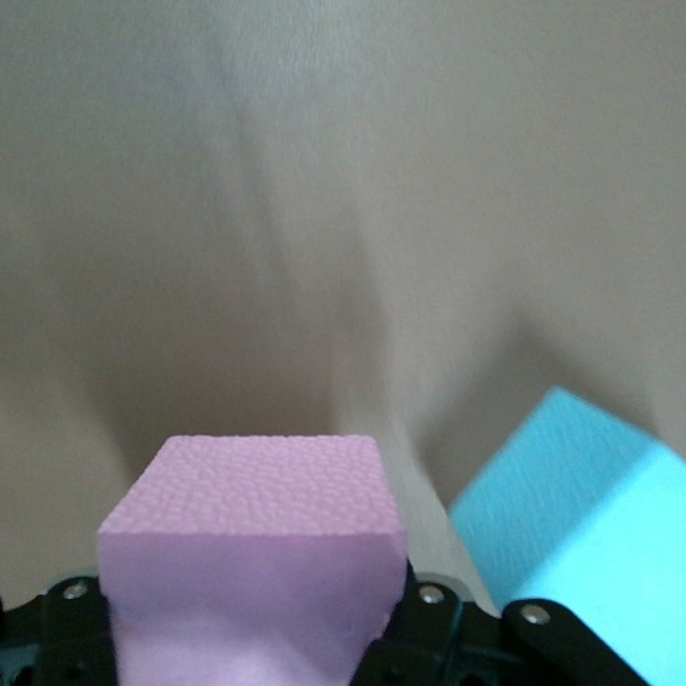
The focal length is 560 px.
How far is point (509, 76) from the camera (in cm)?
17.3
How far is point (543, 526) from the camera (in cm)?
15.1
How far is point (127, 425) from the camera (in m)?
0.192
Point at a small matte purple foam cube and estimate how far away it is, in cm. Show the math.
Pixel: (252, 553)
Edges: (99, 560), (405, 560)
Span in pixels = 405 - 99 = 306 px
True span ≈ 6.1 cm
Depth = focal length · true span / span in pixels = 560 · 6.1 / 306 = 11.2 cm
